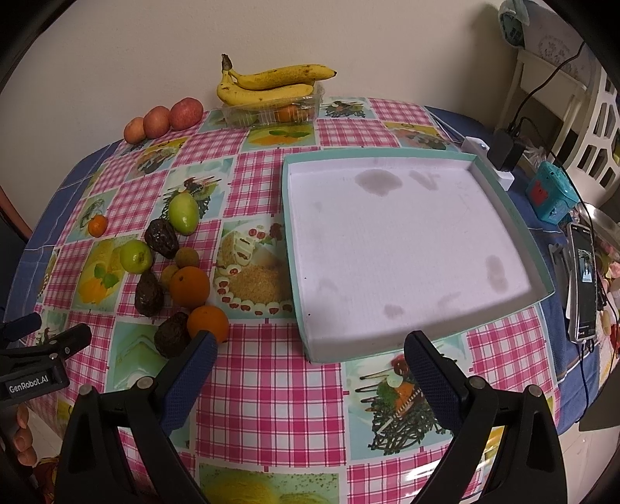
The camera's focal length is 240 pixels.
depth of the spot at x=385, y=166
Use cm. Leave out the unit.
29
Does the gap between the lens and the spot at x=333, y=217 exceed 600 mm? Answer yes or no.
no
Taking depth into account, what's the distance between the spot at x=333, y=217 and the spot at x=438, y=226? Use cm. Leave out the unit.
12
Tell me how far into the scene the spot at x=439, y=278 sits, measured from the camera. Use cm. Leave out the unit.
21
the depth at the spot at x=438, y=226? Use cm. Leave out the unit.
24
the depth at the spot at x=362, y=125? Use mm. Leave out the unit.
358
